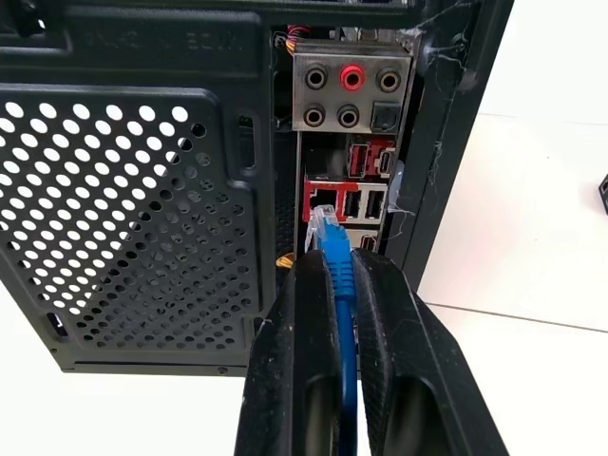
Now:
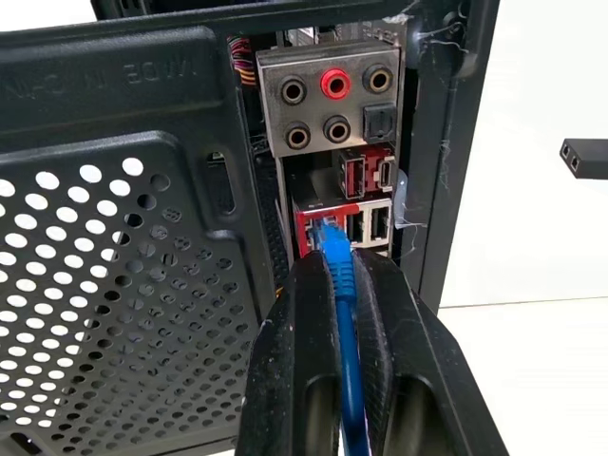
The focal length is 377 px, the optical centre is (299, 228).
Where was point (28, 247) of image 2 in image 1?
[89, 162]
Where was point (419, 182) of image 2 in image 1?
[413, 175]
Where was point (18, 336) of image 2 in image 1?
[68, 233]
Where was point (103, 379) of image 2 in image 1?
[124, 285]
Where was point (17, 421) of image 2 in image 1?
[54, 303]
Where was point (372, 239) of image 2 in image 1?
[366, 217]
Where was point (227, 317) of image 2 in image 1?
[232, 257]
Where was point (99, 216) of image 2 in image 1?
[147, 148]
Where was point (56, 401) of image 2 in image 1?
[86, 294]
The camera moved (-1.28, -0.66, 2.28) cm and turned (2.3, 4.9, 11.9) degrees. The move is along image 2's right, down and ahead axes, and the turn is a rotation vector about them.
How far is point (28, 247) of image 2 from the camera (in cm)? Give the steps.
In image 1: (89, 162)
Lens distortion: small
Corrected for the turn = (89, 162) rotated by (-2.3, -4.9, -11.9) degrees = (37, 225)
Parallax in y = 225 - 247 = -22 px
Pixels from centre = 225 - 228 = -3 px
Depth = (focal length * move down - pixels from centre * move ahead) / parallax = (377 * (-0.66) - (-3) * 2.28) / (-22) = (-248.82 - (-6.84)) / (-22) = -241.98 / (-22) = 11.0 cm
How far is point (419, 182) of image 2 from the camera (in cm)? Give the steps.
In image 1: (413, 175)
Lens distortion: small
Corrected for the turn = (413, 175) rotated by (-2.3, -4.9, -11.9) degrees = (367, 173)
Parallax in x = 367 - 419 = -52 px
Pixels from centre = 367 - 299 = 68 px
Depth = (focal length * move right - pixels from centre * move ahead) / parallax = (377 * (-1.28) - 68 * 2.28) / (-52) = (-482.56 - 155.04) / (-52) = -637.6 / (-52) = 12.3 cm
